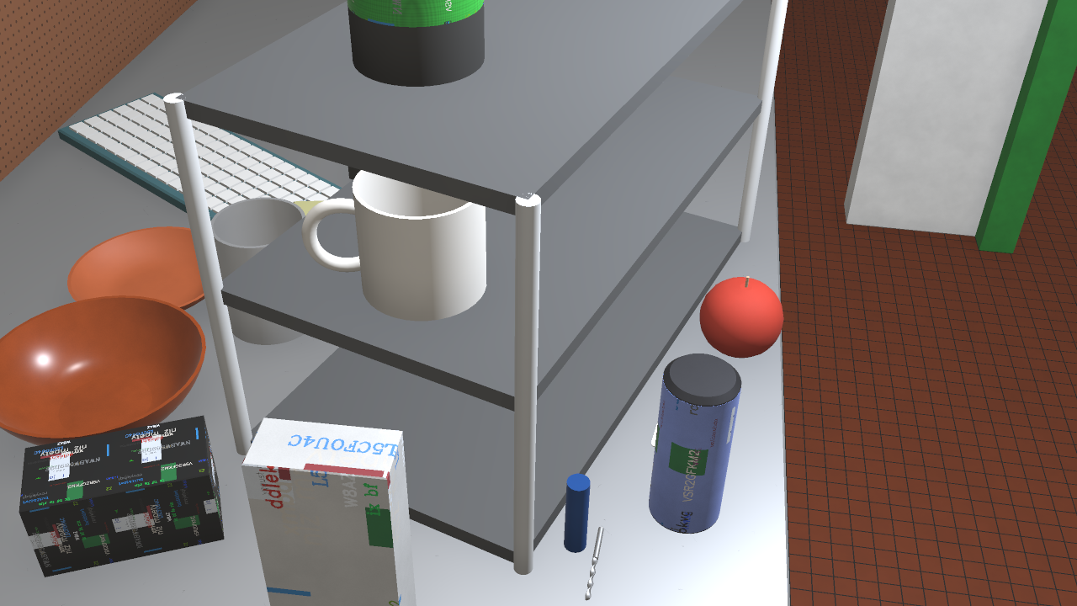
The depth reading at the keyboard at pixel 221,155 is 1200 millimeters.
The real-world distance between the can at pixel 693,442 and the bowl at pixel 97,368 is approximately 517 millimeters.
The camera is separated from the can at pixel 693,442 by 738 millimeters.
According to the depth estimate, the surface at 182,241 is 1059 millimeters from the camera.
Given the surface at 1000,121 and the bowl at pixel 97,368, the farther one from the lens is the surface at 1000,121.
